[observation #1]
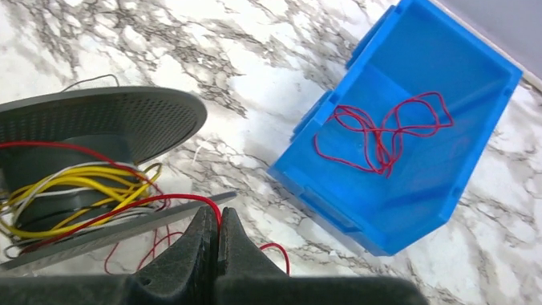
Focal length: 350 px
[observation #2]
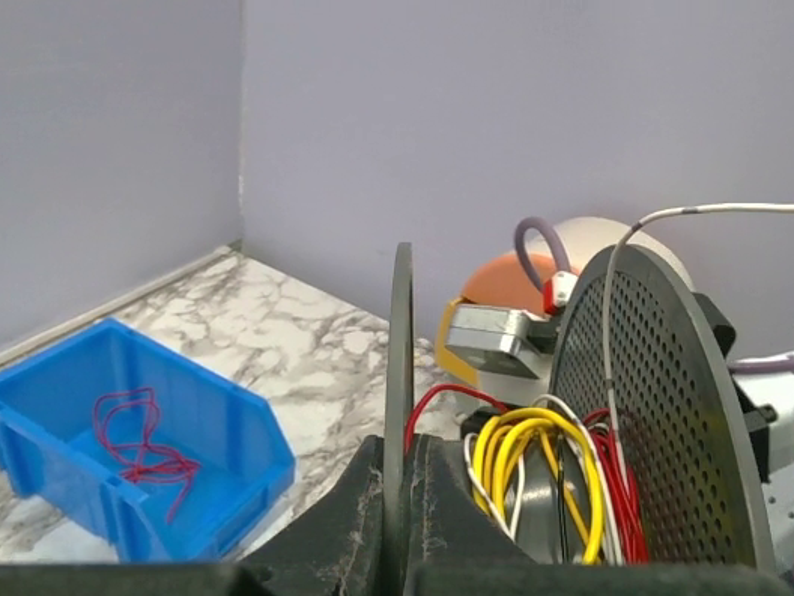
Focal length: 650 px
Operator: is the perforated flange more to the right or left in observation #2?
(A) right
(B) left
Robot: A
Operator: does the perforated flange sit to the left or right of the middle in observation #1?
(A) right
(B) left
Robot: B
